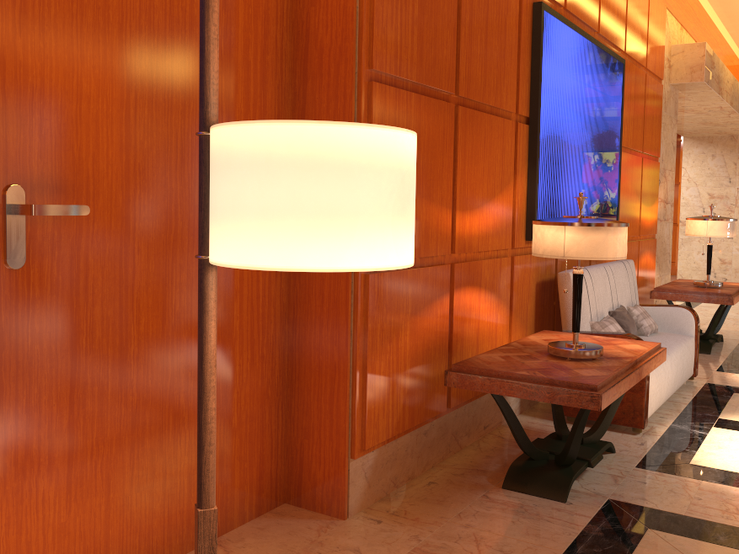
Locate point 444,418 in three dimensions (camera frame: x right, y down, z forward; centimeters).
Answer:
(39, 74, 392)

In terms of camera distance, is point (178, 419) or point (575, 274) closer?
point (178, 419)

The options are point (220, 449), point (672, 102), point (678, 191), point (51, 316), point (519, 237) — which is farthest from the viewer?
point (678, 191)

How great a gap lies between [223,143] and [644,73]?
6.75m

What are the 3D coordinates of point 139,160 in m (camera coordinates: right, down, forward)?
(-0.78, -0.40, 2.55)

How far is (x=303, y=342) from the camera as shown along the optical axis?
3244 millimetres

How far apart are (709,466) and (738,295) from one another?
11.3ft

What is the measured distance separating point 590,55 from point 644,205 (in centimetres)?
237

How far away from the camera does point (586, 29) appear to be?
17.8 feet

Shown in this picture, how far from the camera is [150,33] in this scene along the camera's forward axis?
2549mm

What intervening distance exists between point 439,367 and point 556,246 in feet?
2.74

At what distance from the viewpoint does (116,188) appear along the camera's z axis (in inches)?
97.8

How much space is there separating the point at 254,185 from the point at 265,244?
0.08m

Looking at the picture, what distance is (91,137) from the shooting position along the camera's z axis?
7.83ft

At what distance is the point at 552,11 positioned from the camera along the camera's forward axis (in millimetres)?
4584

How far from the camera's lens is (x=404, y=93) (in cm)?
327

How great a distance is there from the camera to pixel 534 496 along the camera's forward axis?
347 cm

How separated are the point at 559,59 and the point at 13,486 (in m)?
3.95

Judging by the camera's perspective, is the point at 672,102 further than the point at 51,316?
Yes

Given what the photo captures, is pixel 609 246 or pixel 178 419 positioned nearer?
pixel 178 419

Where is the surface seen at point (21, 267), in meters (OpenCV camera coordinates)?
(-1.02, -0.03, 2.21)

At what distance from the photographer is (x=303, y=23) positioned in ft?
10.3

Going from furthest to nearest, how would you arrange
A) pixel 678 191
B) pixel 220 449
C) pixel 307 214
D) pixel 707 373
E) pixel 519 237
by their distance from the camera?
pixel 678 191
pixel 707 373
pixel 519 237
pixel 220 449
pixel 307 214
